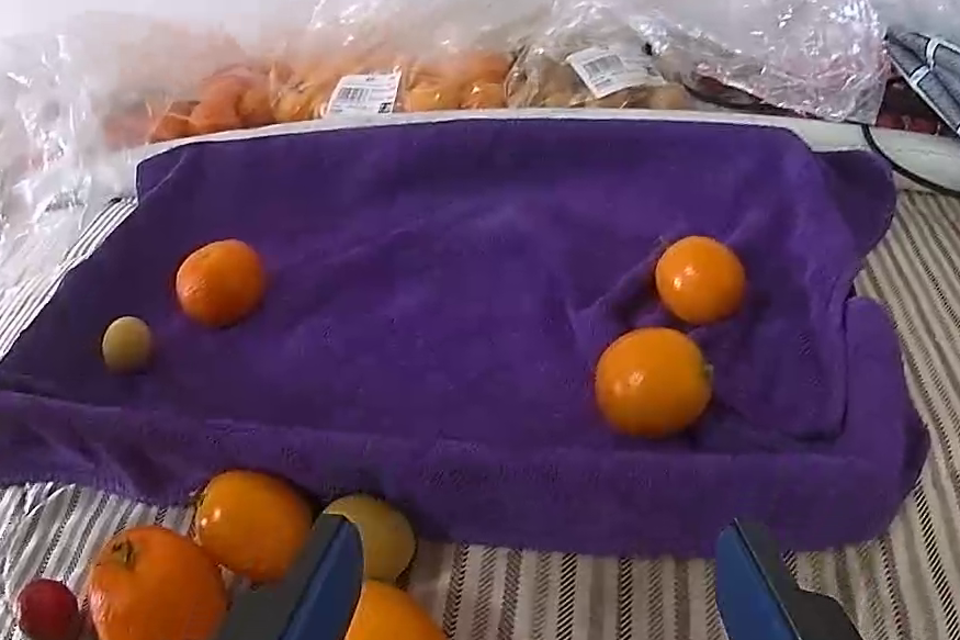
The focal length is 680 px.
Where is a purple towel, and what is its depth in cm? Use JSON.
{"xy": [452, 276], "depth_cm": 27.8}
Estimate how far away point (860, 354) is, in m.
0.19
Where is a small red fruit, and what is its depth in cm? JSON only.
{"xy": [49, 617], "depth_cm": 15.8}
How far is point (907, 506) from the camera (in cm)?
18.4
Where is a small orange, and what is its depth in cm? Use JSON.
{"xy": [653, 379], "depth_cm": 19.1}
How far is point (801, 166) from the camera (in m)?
0.28
